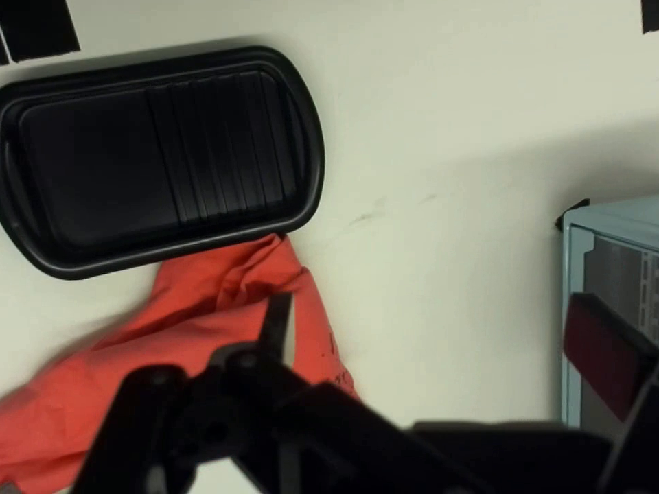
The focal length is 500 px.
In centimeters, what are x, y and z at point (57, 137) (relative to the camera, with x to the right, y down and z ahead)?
(-21.3, -8.6, 39.5)

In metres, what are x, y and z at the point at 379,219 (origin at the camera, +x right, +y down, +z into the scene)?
(0.048, -0.026, 0.484)

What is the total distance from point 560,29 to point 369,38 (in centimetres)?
18.5

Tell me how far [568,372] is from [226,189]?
1.336ft

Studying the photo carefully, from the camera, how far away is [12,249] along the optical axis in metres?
0.416

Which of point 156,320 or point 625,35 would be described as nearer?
point 156,320

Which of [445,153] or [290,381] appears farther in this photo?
[445,153]

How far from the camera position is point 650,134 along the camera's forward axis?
520 mm

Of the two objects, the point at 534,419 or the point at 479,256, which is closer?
the point at 479,256

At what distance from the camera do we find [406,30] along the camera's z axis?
44.1 centimetres

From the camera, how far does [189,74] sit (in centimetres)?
40.3

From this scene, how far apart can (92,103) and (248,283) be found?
0.623ft

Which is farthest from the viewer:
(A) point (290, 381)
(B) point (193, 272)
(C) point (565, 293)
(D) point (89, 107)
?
(C) point (565, 293)

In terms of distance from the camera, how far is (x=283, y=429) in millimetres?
94

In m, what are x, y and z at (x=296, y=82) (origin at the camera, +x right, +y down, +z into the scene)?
(-0.027, -0.137, 0.420)

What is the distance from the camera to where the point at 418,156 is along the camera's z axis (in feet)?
1.552

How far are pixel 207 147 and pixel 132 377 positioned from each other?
0.337m

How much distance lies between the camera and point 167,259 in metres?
0.426

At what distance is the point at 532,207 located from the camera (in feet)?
1.683

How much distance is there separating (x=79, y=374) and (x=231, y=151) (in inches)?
8.98

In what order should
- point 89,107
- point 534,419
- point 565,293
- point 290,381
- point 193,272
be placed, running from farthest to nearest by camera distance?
point 534,419 → point 565,293 → point 193,272 → point 89,107 → point 290,381

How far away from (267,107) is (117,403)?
14.03 inches

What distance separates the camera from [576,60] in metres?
0.482
